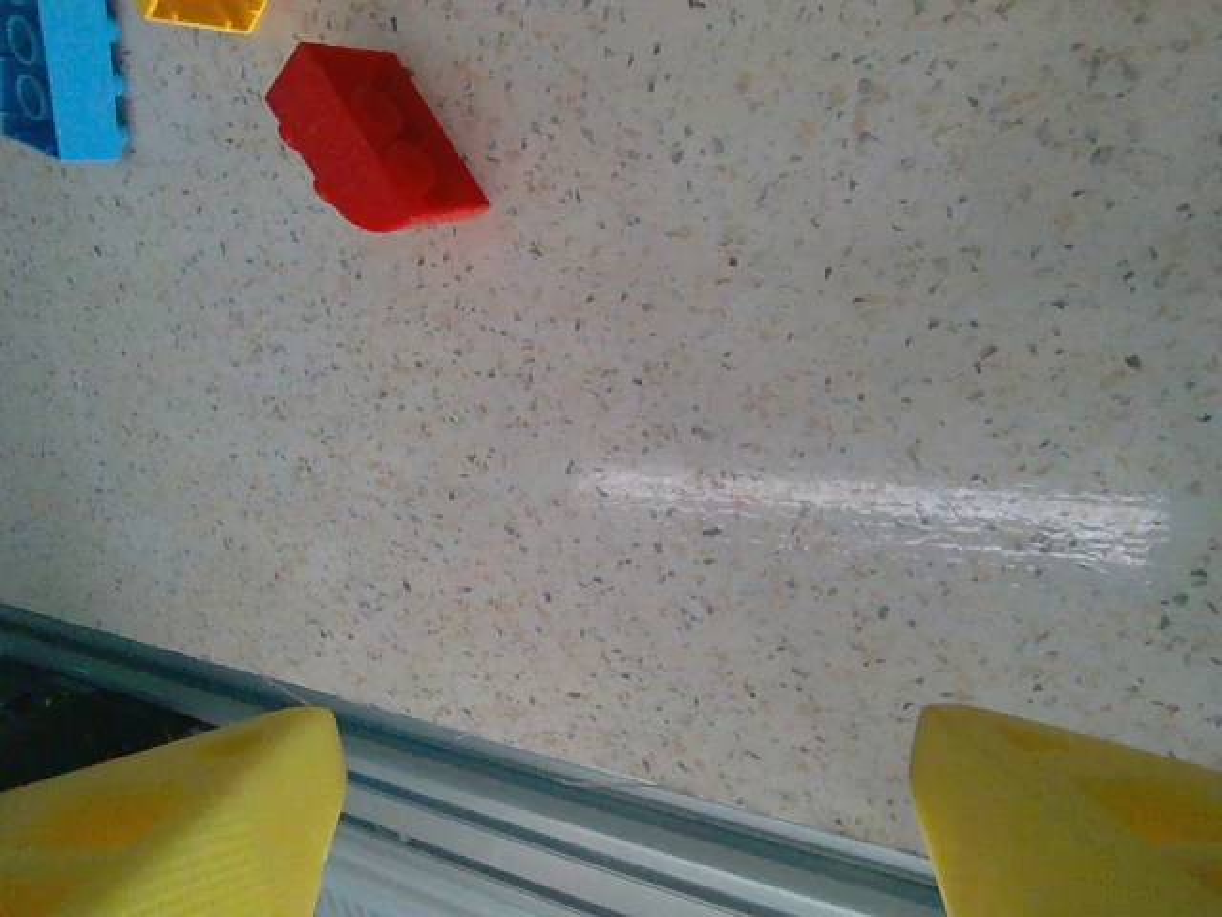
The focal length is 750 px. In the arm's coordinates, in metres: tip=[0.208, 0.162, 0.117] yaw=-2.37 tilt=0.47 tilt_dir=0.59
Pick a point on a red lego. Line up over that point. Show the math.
Red lego: pixel (350, 109)
Spot straight below the gripper: (821, 461)
Error right in the picture ≈ -0.109 m
Error up in the picture ≈ 0.081 m
Picture right, in the arm's axes = (cos(yaw), sin(yaw)) = (cos(-2.37), sin(-2.37)) = (-0.717, -0.697)
Picture up, in the arm's axes = (-sin(yaw), cos(yaw)) = (0.697, -0.717)
Move = error right * picture right + error up * picture up = -0.109 * (-0.717, -0.697) + 0.081 * (0.697, -0.717) = (0.135, 0.018) m
Goal = tip + move = (0.208, 0.162) + (0.135, 0.018) = (0.343, 0.180) m
Length of the move = sqrt(0.135^2 + 0.018^2) = 0.136 m
Already lined up (within 0.02 m)? 0.136 >= 0.02, so no
